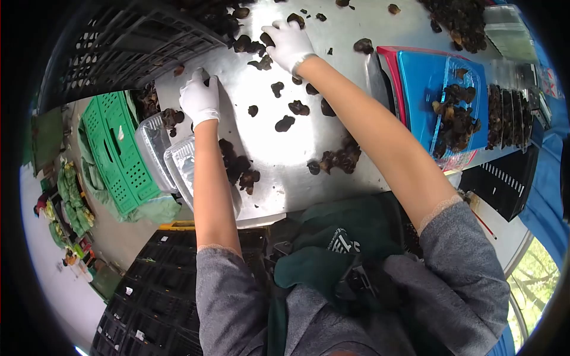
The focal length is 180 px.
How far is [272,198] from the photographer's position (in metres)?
0.470

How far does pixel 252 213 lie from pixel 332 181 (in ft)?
0.770

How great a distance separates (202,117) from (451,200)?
39.8 cm

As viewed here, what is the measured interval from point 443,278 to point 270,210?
428 millimetres

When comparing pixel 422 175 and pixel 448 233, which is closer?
pixel 448 233

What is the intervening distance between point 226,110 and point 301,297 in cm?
40.0

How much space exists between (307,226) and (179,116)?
41.3cm

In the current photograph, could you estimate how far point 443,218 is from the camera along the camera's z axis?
14.9cm

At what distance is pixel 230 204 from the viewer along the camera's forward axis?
12.06 inches

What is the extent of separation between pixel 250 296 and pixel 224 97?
0.398m

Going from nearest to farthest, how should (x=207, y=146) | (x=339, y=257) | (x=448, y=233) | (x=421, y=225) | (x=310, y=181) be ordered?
(x=448, y=233)
(x=421, y=225)
(x=339, y=257)
(x=207, y=146)
(x=310, y=181)

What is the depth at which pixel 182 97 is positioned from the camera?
0.961ft

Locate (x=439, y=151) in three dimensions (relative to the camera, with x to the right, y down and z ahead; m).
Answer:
(0.291, -0.060, 0.288)

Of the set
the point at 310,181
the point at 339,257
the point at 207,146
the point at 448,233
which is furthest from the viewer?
the point at 310,181

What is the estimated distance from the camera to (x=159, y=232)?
1.395m

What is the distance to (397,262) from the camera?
0.208 meters

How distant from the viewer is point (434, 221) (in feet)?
0.519

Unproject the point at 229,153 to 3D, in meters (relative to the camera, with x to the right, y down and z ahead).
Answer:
(-0.168, -0.065, 0.418)

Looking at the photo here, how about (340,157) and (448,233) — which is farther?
(340,157)

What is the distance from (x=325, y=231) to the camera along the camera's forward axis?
1.218 feet

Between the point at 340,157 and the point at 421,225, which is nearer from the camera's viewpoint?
the point at 421,225

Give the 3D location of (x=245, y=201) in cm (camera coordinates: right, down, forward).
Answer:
(-14.1, 5.6, 47.3)

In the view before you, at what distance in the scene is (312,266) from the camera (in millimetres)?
217
